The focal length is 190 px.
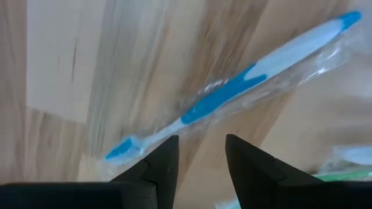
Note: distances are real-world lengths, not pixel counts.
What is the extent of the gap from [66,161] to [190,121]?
0.361ft

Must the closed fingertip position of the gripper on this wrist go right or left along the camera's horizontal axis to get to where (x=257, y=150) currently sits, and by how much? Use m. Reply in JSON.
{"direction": "right", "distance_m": 0.021}

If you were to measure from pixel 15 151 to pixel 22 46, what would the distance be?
88mm

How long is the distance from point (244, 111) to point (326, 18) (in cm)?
7.1

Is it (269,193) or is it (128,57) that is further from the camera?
(128,57)

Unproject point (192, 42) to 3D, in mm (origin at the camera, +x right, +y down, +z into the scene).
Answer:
(3, -38, 114)

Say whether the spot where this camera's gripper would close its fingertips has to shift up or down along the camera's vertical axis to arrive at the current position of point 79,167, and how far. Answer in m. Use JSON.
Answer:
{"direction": "down", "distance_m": 0.032}

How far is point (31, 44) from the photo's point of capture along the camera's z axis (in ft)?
0.380

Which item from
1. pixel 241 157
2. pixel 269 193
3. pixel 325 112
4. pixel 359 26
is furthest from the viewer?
pixel 325 112

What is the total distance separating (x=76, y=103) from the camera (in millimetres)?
131

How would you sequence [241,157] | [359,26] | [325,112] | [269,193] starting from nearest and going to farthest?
1. [269,193]
2. [241,157]
3. [359,26]
4. [325,112]

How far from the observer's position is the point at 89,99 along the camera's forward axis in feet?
0.427

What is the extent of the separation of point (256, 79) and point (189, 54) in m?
0.044

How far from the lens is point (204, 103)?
12.3 cm

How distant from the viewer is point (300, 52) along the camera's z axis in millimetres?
110

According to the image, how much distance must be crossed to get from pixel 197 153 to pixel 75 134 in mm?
94

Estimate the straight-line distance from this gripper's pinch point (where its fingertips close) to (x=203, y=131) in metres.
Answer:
0.029

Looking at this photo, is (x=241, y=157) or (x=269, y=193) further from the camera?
(x=241, y=157)

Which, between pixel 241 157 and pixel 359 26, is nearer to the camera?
pixel 241 157

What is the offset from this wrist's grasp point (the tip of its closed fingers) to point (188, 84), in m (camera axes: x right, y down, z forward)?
(-0.009, -0.033, 0.015)

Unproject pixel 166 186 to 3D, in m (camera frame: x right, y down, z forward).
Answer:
(-0.008, 0.030, 0.069)

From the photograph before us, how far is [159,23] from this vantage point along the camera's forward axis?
0.360ft

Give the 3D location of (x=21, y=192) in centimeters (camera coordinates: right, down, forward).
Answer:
(-3.1, 1.6, 3.4)

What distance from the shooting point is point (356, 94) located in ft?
0.407

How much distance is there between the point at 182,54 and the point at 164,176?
7.6cm

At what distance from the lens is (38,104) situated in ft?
0.434

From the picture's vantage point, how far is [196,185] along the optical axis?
160mm
